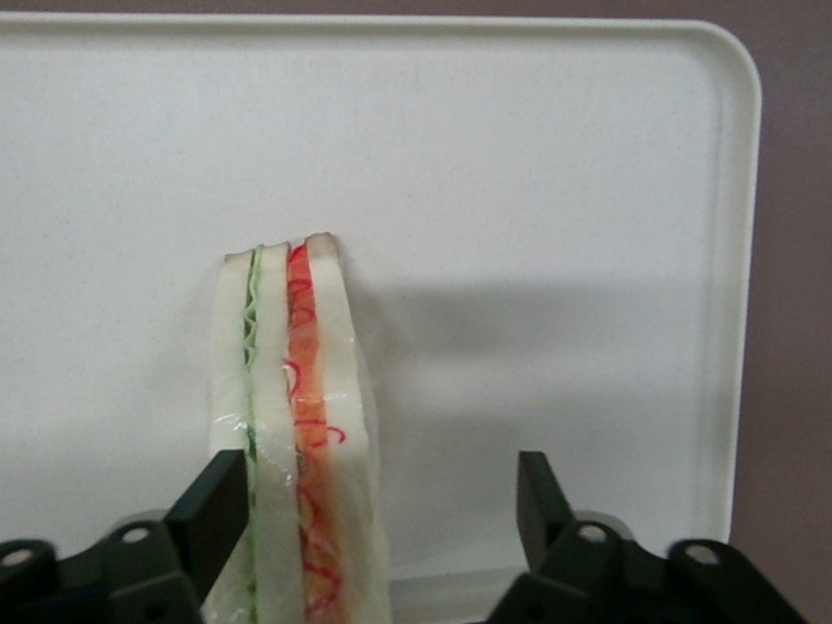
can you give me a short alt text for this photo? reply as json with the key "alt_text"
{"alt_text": "a wrapped sandwich on a pale tray between two black gripper fingers"}
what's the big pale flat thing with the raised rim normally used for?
it's normally used for holding or carrying things like food.
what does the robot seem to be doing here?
picking up or placing food
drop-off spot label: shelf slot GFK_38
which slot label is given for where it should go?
it should go in shelf slot GFK_38.
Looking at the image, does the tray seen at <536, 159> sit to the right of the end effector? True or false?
true
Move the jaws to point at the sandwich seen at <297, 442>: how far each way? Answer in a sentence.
Translate 2.4 cm left and 1.1 cm up.
